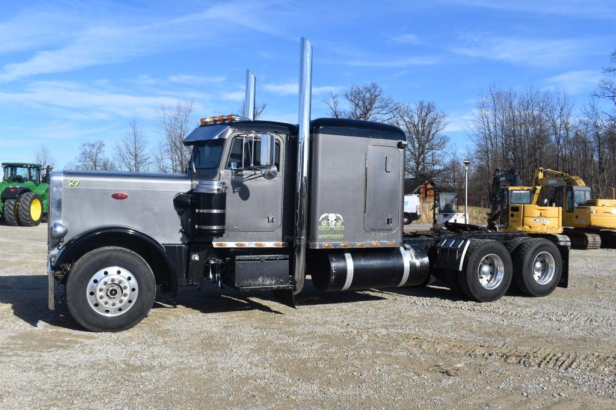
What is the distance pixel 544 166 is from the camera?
158ft

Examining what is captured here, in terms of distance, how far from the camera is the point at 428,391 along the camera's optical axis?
16.9 ft

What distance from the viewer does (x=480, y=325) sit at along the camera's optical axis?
25.7ft

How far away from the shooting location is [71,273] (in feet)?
22.1

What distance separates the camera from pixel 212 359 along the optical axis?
597cm

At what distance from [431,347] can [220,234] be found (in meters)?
3.00

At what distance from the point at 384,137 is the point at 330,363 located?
390 cm

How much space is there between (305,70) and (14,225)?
823 inches

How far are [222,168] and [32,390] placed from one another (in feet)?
12.1

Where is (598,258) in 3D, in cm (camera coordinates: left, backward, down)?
(-932, -1795, 173)

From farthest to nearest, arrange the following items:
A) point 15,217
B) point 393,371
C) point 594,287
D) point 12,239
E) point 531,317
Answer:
point 15,217 > point 12,239 > point 594,287 > point 531,317 > point 393,371

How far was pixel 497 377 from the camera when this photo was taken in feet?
18.3

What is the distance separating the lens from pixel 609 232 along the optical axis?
2228 centimetres

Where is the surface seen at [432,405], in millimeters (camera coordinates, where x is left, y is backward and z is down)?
(-1067, -4805, 1723)

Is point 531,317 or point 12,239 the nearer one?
point 531,317

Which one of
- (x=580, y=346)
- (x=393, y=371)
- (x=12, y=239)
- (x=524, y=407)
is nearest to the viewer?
(x=524, y=407)

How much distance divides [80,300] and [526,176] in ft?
157

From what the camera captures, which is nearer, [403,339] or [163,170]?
[403,339]

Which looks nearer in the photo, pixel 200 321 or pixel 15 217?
pixel 200 321

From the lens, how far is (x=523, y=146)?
164ft

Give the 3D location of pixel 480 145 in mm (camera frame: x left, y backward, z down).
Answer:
(-16588, -53656, -5741)

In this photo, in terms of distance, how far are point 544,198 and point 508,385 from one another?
24147 mm

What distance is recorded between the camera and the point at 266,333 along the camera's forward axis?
7.14 metres
